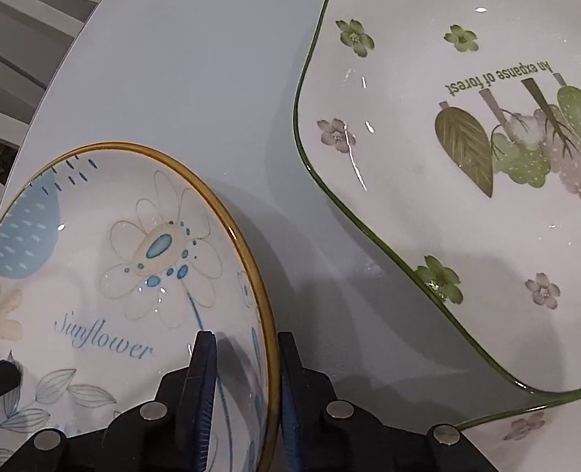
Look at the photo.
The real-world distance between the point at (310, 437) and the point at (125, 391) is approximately 3.9 in.
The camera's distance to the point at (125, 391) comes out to 5.1 in.
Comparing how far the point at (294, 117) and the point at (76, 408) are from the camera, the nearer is the point at (294, 117).
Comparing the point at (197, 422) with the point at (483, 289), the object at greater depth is the point at (483, 289).
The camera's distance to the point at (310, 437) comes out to 2.8 in.
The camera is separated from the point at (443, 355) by 4.4 in.
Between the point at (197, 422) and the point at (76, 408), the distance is 4.4 in.
